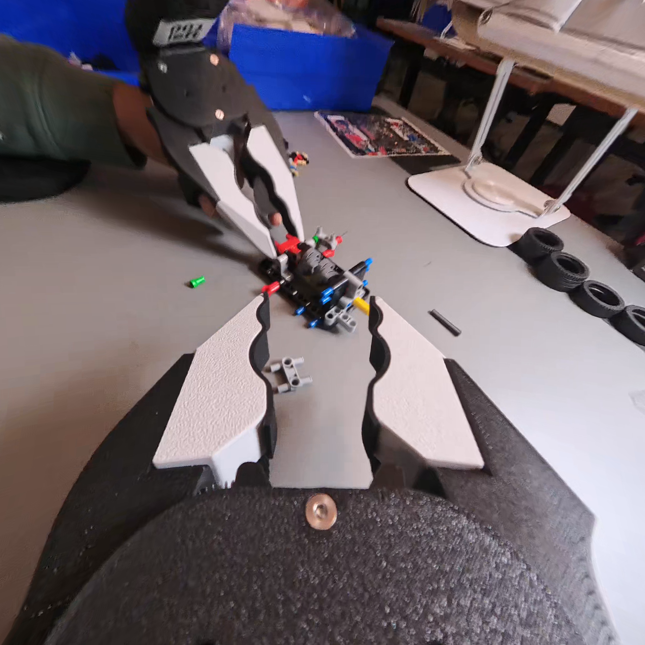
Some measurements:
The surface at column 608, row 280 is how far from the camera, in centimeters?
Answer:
32.6
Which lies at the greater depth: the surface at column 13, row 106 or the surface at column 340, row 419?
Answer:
surface at column 13, row 106
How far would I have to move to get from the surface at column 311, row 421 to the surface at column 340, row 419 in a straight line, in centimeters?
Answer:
1.9
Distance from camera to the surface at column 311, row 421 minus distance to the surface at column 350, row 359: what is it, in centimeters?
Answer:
-3.1
